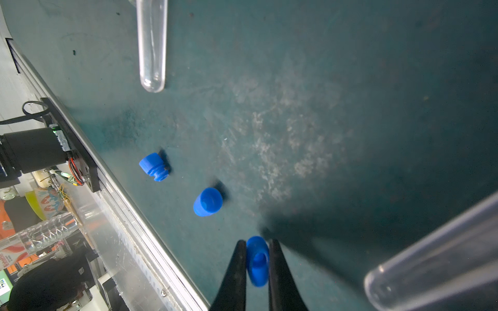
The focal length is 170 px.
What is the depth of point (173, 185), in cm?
15.7
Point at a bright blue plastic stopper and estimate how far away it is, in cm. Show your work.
Location: (208, 203)
Endpoints: (197, 214), (219, 192)
Size in the image = √((219 − 197)² + (214 − 192)²) = 31 px
Physical size ≈ 1.9 cm
Depth = focal length × physical size ÷ size in the image = 170 × 1.9 ÷ 31 = 10.4 cm
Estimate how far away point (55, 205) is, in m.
0.587
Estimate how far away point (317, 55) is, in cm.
6.6
